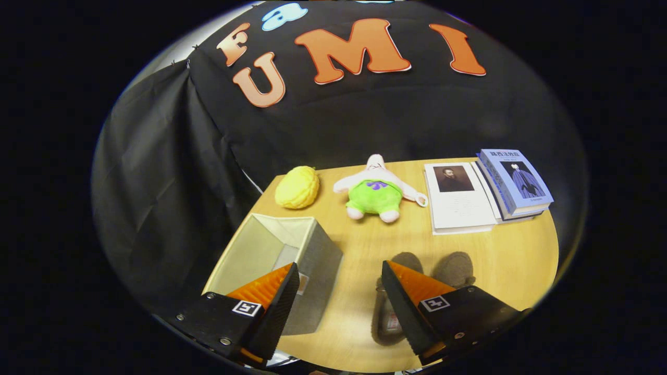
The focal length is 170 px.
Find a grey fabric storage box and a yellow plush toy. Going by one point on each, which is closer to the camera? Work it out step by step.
Grey fabric storage box: at (274, 241), depth: about 42.4 cm
Yellow plush toy: at (297, 189), depth: about 52.8 cm
Compare the depths: 42.4 < 52.8
Closer to the camera: grey fabric storage box
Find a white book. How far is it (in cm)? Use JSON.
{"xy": [461, 209], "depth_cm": 33.7}
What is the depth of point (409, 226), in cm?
39.9
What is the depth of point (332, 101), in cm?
57.0
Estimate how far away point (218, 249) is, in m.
0.839
